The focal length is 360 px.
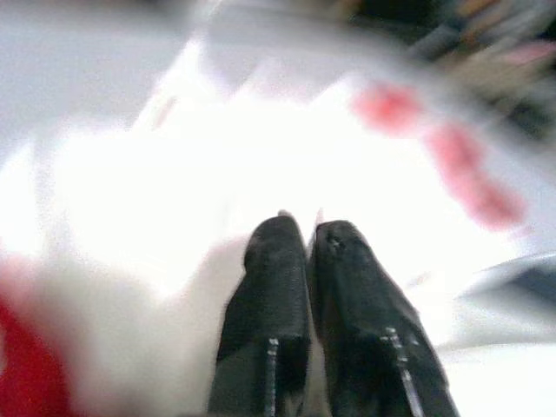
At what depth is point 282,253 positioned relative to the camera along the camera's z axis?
0.240 ft

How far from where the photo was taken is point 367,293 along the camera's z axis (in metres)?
0.064

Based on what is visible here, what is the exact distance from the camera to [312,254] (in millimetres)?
85

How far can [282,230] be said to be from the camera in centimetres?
8.3

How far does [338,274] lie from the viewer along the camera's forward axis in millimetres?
67

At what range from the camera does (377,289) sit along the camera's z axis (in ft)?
0.216
